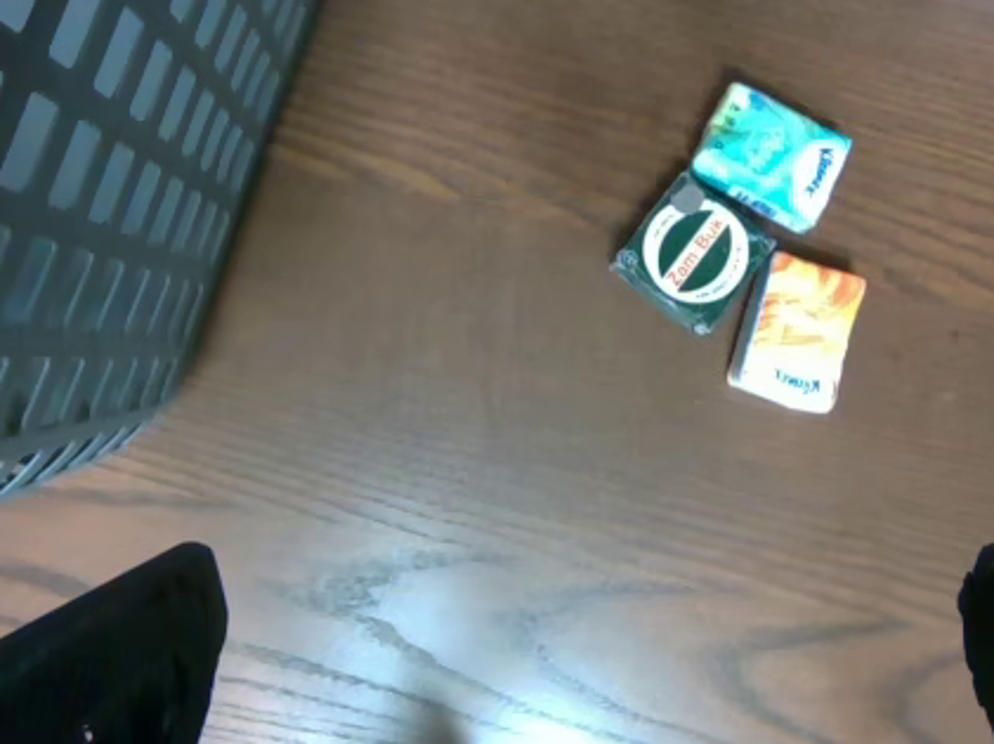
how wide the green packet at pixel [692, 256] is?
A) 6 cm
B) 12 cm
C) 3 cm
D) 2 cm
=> A
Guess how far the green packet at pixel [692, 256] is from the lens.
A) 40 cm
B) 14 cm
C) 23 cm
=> A
